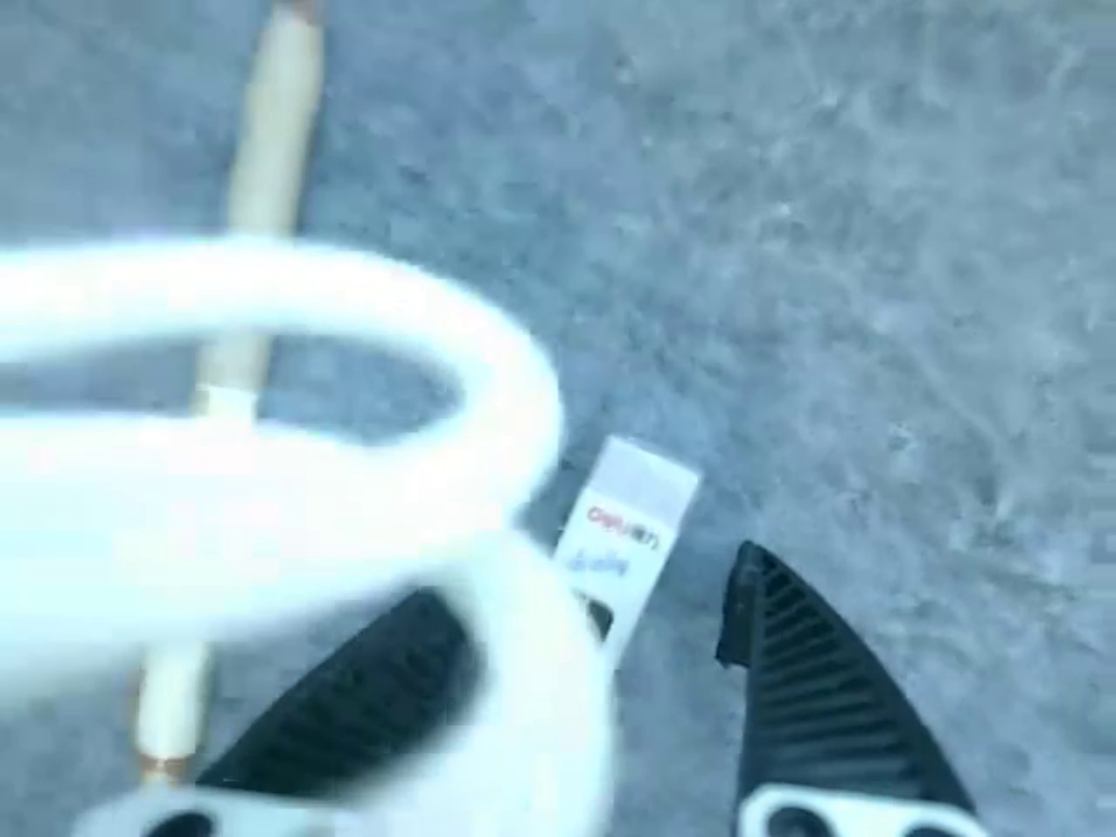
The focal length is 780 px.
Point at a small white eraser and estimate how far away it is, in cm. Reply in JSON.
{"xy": [618, 539], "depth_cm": 11.9}
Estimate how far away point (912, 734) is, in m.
0.086
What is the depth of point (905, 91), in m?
0.126
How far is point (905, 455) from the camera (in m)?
0.127
